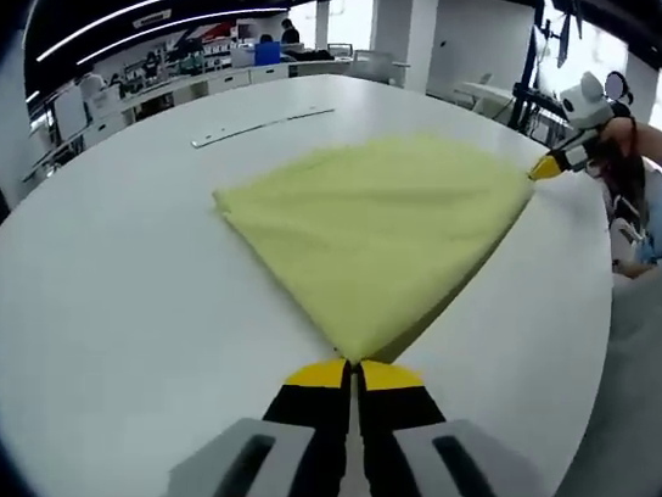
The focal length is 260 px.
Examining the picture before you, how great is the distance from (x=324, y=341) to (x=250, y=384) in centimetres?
4.8

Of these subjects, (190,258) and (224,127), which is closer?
(190,258)

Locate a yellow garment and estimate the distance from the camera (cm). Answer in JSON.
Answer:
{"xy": [375, 228], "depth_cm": 19.5}

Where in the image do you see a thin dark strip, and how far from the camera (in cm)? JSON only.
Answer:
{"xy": [258, 127], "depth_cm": 40.9}

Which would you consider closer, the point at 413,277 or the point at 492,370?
the point at 492,370

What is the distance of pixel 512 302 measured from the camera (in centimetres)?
15.0

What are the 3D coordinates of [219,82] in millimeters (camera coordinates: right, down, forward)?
(-968, -1396, 1693)

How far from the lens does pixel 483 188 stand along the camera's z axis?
258mm

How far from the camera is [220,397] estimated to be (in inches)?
4.39

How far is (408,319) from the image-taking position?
140 mm

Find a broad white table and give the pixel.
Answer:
[95,331]

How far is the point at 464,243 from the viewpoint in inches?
7.26

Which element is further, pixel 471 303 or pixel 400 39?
pixel 400 39

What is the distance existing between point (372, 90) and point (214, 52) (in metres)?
5.346

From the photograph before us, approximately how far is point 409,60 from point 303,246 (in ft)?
14.392

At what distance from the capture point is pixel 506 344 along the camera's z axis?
128mm

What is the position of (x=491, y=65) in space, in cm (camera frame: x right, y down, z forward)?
(264.5, -317.6, 290.2)

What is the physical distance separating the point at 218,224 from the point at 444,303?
7.58 inches

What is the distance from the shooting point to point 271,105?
1.742ft

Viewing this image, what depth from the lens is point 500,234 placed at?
20.2 centimetres
